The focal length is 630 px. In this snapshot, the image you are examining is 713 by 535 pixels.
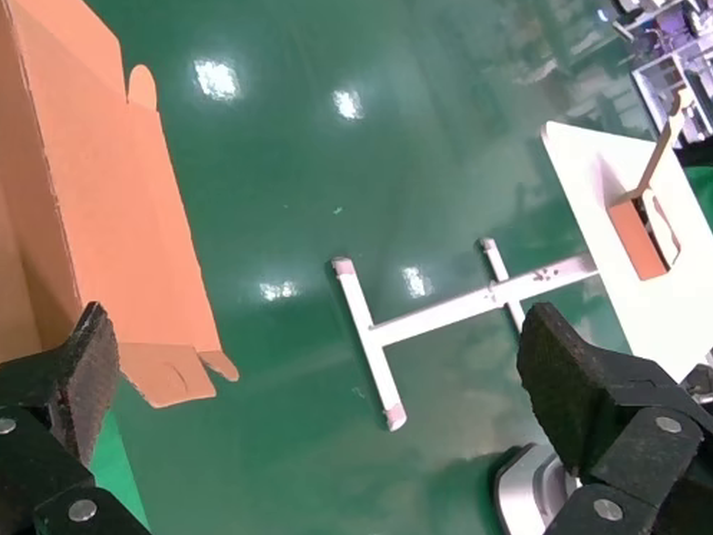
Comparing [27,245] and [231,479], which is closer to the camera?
[27,245]

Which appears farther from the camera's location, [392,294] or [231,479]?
[392,294]

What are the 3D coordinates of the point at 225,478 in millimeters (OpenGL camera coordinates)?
(-304, -490, -1415)

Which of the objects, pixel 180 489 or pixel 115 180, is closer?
pixel 115 180

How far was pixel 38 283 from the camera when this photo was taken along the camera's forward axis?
366 mm

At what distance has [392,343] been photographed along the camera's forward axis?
2.044 meters

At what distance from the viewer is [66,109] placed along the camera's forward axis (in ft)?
1.424

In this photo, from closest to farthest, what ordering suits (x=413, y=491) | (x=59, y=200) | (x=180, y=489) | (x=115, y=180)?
(x=59, y=200), (x=115, y=180), (x=180, y=489), (x=413, y=491)

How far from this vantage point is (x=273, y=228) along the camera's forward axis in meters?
1.795

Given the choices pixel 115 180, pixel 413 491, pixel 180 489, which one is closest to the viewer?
pixel 115 180

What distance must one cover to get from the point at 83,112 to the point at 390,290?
1.701 metres

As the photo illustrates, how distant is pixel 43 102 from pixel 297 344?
1.363 m

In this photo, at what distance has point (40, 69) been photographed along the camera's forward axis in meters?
0.405

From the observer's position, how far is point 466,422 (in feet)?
7.234

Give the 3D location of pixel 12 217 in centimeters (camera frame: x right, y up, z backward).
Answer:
(-22.3, 3.3, -38.1)

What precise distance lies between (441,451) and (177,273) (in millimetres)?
1673

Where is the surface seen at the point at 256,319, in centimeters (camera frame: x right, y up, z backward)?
(-26.9, -13.7, -163.8)

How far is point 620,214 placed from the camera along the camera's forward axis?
60.16 inches

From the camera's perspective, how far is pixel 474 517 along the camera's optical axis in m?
2.056

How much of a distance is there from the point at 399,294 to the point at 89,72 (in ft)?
5.639

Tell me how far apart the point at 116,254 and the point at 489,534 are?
6.373 feet

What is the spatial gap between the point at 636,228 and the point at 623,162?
374mm

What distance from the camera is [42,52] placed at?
0.409 meters
